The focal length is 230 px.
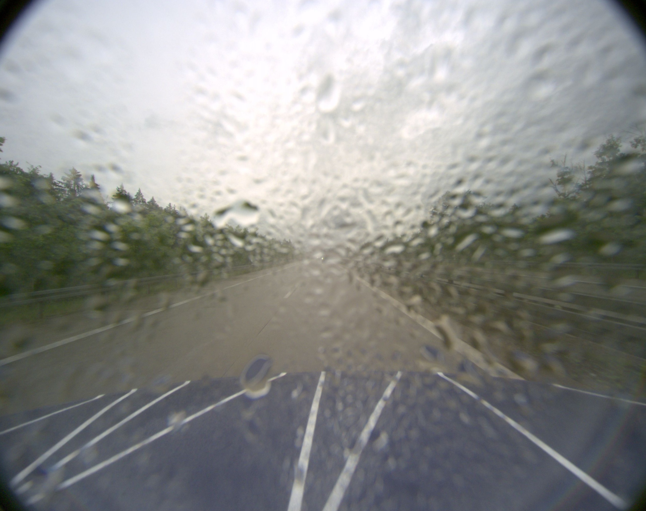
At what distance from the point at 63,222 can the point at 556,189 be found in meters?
59.1

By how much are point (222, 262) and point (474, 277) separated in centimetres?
2383

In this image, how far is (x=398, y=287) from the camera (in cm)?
1076

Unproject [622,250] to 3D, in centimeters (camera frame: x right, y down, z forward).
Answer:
(1918, -45, 1457)

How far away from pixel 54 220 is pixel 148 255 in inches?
184

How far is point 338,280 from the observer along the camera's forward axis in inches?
564

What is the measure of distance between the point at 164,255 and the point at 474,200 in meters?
72.8

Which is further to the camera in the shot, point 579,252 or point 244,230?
point 244,230

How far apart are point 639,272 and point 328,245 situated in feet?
57.9

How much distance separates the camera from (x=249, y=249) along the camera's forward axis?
33.9 meters

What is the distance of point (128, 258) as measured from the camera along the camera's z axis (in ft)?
44.3

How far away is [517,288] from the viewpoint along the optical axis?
1036 centimetres

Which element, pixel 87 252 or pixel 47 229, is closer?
pixel 47 229

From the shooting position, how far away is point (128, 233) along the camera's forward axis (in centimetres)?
1259

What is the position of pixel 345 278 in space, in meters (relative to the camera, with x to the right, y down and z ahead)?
(1.41, 1.41, 15.36)

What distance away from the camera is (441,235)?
1463 inches

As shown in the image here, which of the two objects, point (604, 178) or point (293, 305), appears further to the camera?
point (604, 178)

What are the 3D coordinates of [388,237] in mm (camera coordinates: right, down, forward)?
(19255, -6309, 68433)

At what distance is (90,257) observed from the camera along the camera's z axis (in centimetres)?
1102

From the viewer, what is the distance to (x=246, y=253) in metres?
32.7

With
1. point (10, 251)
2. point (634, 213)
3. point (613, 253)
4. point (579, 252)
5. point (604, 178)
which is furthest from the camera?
point (604, 178)

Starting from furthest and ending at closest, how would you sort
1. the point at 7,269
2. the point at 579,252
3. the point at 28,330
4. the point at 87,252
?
the point at 579,252 → the point at 87,252 → the point at 7,269 → the point at 28,330

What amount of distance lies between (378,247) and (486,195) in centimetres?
3246
